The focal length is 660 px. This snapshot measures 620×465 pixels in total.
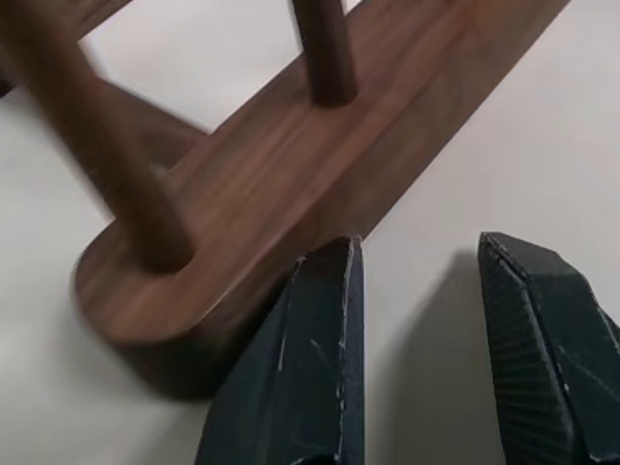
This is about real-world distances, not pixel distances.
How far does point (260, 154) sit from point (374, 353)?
0.118 feet

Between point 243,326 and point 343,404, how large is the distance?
3.2cm

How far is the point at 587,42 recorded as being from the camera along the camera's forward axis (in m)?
0.138

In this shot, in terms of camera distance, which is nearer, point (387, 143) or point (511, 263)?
point (511, 263)

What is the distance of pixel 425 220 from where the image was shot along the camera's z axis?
11.6 centimetres

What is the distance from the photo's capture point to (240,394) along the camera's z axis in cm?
6.9

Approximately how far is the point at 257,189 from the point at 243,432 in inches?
1.72

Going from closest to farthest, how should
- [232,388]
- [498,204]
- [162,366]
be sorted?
[232,388]
[162,366]
[498,204]

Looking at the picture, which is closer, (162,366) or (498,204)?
(162,366)

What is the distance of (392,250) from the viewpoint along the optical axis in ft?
0.372

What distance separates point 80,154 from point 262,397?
1.42 inches

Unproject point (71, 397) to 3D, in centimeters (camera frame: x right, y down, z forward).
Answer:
(-3.7, 2.6, 10.7)

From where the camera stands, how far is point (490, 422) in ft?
0.300

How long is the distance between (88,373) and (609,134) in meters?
0.102

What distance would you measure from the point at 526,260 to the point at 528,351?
0.015m

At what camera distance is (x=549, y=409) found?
0.213ft

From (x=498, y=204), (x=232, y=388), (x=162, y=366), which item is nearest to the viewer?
(x=232, y=388)

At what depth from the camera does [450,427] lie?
0.302ft

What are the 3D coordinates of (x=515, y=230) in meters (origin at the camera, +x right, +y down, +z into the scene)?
(0.036, 0.000, 0.111)

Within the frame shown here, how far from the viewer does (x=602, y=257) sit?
0.105 metres

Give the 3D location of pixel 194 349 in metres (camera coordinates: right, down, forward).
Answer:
(-0.015, 0.016, 0.091)

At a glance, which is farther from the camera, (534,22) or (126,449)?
(534,22)

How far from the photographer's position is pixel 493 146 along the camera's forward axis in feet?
0.407
